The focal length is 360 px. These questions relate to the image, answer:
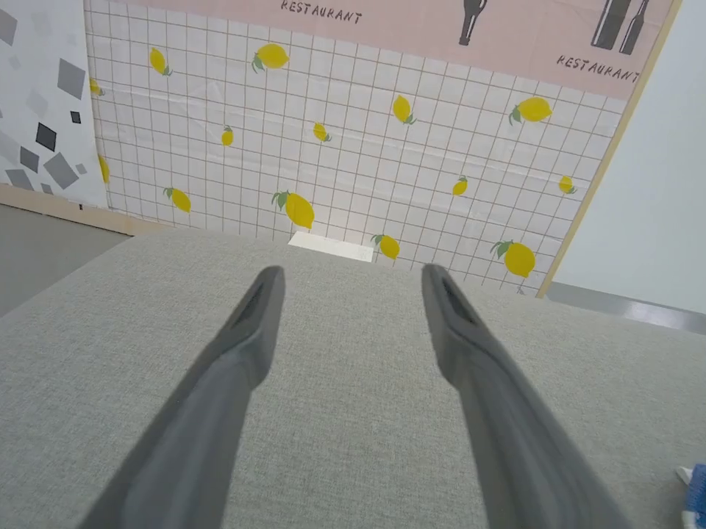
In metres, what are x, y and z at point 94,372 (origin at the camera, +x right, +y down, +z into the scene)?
(-0.180, 0.075, 0.242)

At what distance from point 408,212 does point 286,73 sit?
43.5cm

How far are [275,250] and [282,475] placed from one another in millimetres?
281

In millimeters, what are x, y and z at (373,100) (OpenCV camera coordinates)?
(46, -370, 795)

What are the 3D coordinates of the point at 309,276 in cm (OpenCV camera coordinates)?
(-4.9, 1.2, 39.2)

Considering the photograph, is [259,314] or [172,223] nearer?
[259,314]

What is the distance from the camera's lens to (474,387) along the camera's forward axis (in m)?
0.07

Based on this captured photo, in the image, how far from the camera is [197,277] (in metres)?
0.36

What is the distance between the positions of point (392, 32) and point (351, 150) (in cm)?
25.8

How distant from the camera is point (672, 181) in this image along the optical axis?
96.8 centimetres

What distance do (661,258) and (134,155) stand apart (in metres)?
1.53

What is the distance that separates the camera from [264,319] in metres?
0.09

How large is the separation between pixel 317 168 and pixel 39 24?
0.75m

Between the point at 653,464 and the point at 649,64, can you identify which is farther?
the point at 649,64

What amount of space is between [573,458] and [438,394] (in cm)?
22.5

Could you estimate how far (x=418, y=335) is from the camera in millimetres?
329

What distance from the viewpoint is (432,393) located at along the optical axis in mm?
271

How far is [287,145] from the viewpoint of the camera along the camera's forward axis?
86.3cm

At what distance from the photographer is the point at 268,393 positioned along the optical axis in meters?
0.25

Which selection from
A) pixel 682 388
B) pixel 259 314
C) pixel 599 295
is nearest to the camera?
pixel 259 314

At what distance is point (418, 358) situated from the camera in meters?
0.30

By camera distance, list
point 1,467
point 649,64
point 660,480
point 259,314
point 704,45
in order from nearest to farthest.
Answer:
point 259,314 < point 1,467 < point 660,480 < point 649,64 < point 704,45
